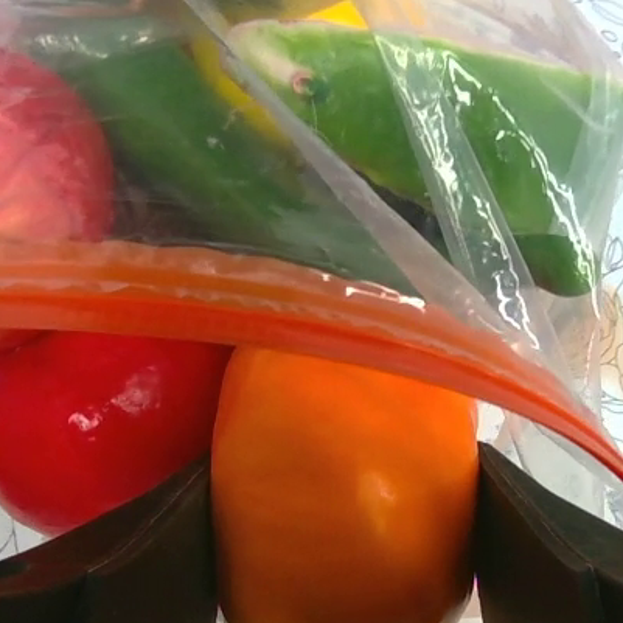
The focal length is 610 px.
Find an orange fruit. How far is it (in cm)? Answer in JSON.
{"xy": [344, 465], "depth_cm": 10.9}
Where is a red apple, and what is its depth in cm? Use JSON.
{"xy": [78, 420], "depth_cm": 13.8}
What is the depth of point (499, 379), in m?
0.109
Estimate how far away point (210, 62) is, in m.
0.114
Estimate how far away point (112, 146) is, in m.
0.123
